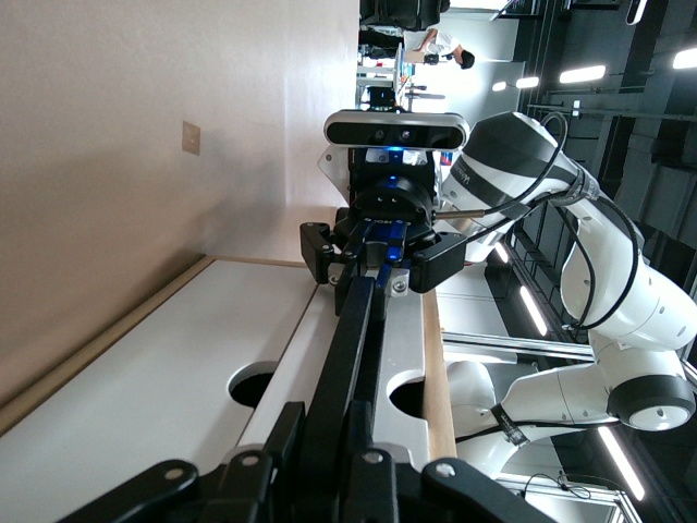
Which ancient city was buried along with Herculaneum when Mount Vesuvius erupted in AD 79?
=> Pompeii was buried along with Herculaneum.
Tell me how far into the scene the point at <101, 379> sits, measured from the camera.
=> Maybe 22.1 centimetres.
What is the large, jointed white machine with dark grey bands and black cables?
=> A robot arm
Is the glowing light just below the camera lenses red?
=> No, it's blue
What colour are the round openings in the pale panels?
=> The openings look black.
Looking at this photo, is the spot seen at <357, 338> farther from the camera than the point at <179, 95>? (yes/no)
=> No.
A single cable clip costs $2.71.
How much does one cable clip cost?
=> $2.71
